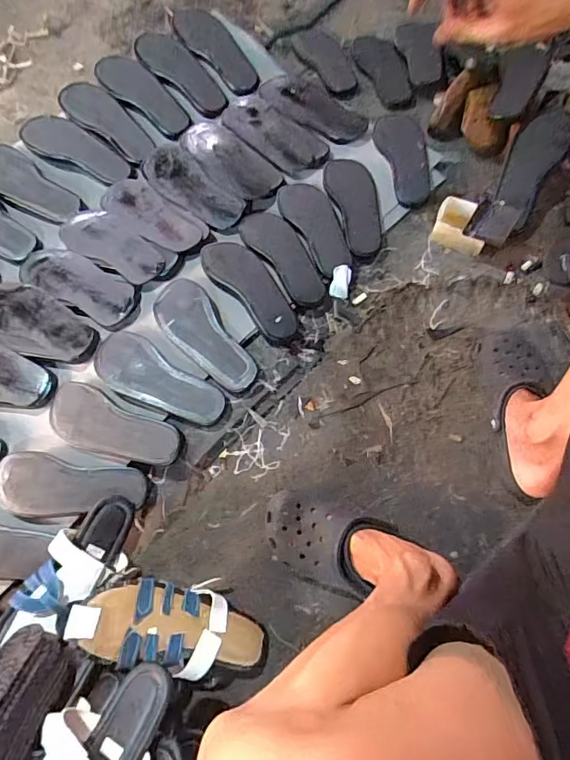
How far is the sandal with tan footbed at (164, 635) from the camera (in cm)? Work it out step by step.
Edge pixels: (69, 611), (265, 646)
Actual size ≈ 24.9 cm
Size in the image = sqrt((265 - 69)^2 + (646 - 611)^2) = 199 px
Focal length ≈ 460 px
Depth = focal length * actual size / size in the image = 460 * 24.9 / 199 = 57.6 cm
